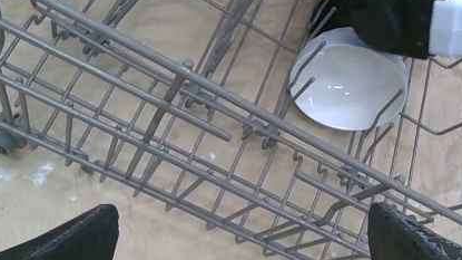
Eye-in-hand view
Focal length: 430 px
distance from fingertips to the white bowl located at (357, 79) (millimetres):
337
